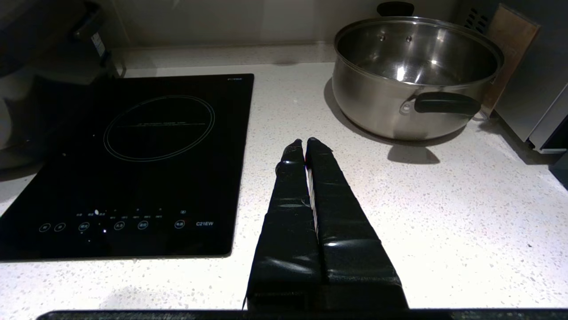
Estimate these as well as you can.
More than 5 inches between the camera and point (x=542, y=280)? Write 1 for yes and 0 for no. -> 1
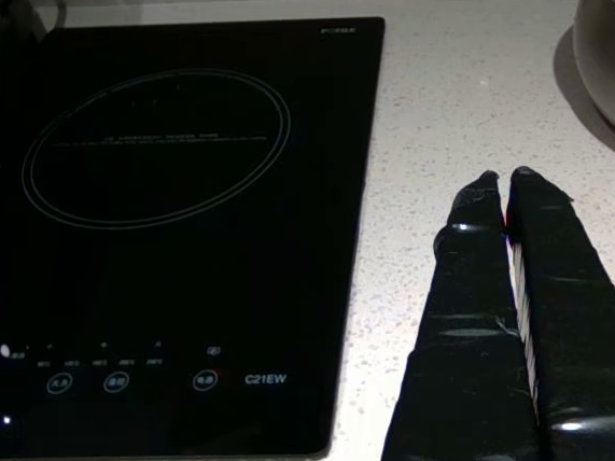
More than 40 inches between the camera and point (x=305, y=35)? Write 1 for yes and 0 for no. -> 0
